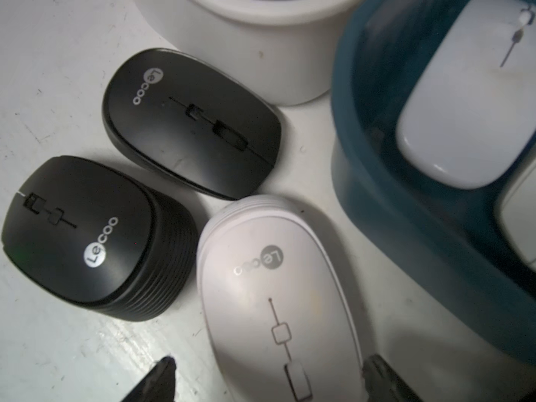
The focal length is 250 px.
Between the white mouse at (282,336) and the black mouse at (187,123), which is nearer the lens? Tell me briefly. -> The white mouse is closer to the camera.
How wide does the hand have to open to take the black mouse at (187,123) in cm? Tell me briefly. -> Best guess: 5.5 centimetres.
The black mouse at (187,123), length end to end in cm? Tell me briefly. -> It's 8.8 centimetres long.
